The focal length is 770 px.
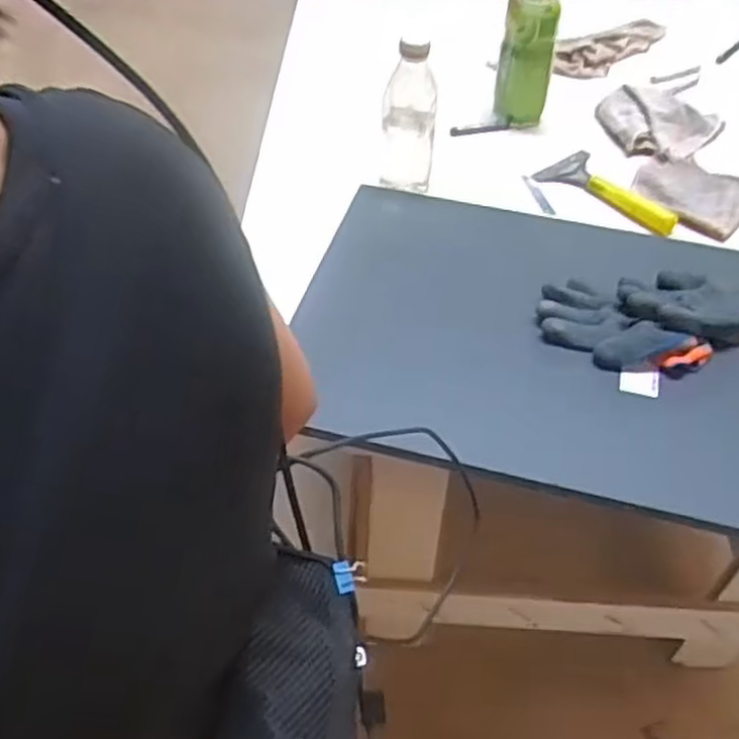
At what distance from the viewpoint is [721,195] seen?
1.145 meters

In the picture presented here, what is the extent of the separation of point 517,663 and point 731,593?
0.407 m

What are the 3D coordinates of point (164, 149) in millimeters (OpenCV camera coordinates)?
(-95, -102, 358)

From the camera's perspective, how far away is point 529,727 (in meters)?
1.393

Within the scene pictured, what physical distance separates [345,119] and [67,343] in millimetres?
1118

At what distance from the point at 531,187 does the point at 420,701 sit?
920 millimetres

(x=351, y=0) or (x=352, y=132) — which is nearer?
(x=352, y=132)

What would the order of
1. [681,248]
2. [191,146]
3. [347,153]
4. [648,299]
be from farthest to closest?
[347,153] > [681,248] > [648,299] > [191,146]

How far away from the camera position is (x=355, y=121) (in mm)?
1260

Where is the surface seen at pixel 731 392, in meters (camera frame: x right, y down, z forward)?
(0.418, 0.026, 0.894)

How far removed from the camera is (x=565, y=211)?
3.645 feet

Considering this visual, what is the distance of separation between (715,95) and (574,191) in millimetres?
448

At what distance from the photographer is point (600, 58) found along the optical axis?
142.9cm

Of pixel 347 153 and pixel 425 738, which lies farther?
pixel 425 738

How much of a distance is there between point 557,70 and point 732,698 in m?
1.149

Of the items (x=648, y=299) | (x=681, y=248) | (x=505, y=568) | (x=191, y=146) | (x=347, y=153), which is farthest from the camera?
(x=505, y=568)

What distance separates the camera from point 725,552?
1480 mm

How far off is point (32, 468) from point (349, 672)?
307 mm

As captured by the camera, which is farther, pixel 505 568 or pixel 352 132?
pixel 505 568

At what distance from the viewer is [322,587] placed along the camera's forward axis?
0.492 metres

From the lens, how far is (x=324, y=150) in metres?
1.210

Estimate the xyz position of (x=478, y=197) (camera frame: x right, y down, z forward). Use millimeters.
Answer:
(159, -253, 1137)

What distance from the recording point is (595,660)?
141.2 centimetres
